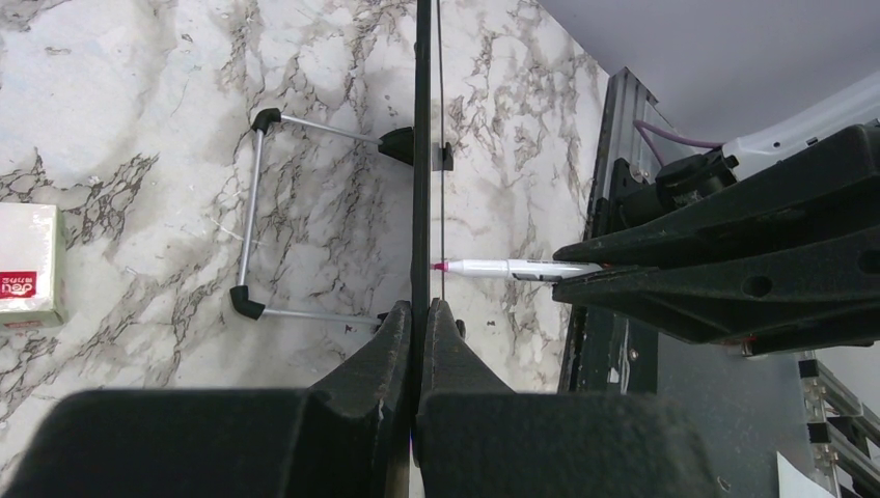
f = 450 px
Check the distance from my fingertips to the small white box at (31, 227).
203mm
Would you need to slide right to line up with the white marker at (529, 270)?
Yes
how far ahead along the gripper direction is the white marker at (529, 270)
46mm
